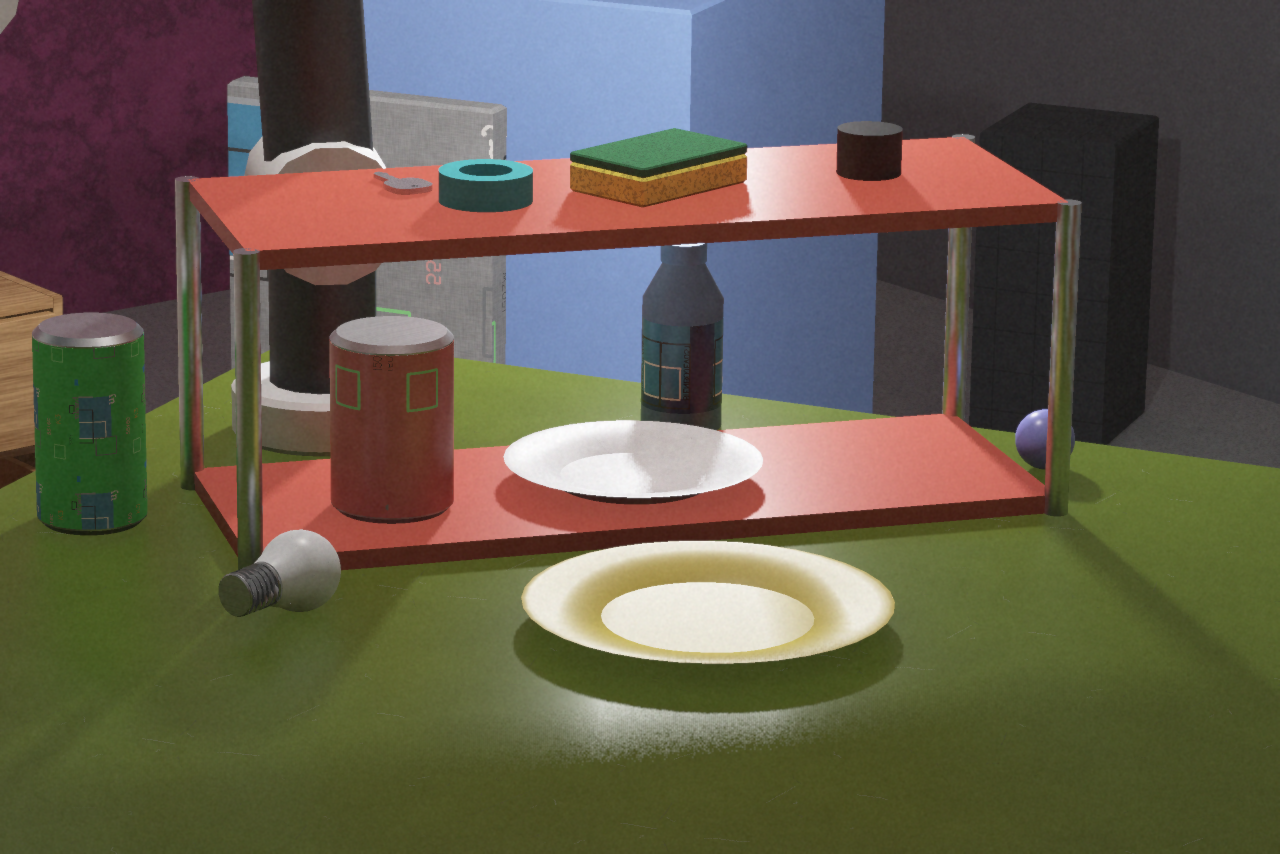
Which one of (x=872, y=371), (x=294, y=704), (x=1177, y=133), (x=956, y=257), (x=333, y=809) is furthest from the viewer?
(x=1177, y=133)

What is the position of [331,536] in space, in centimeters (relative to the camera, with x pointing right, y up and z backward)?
(-18.2, -6.4, -252.5)

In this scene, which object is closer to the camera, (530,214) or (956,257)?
(530,214)

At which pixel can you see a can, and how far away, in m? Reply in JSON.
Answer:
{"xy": [392, 419], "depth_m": 2.526}

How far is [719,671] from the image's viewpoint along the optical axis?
2346 mm

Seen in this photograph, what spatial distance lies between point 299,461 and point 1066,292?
19.18 inches

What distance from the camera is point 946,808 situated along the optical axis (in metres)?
2.159

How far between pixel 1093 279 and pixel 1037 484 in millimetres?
3226

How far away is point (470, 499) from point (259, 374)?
201 millimetres

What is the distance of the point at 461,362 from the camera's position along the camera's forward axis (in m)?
2.927

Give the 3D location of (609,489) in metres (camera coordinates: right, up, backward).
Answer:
(-0.019, -0.038, -2.606)

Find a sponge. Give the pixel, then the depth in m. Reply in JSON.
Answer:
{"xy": [658, 167], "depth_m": 2.541}

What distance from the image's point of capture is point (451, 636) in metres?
2.395

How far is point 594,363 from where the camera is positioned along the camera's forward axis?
4344 millimetres

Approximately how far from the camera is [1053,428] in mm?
2603

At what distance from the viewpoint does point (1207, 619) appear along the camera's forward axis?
2.440m

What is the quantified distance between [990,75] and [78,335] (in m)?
4.083

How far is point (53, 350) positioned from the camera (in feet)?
8.282

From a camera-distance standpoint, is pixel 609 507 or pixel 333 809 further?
pixel 609 507
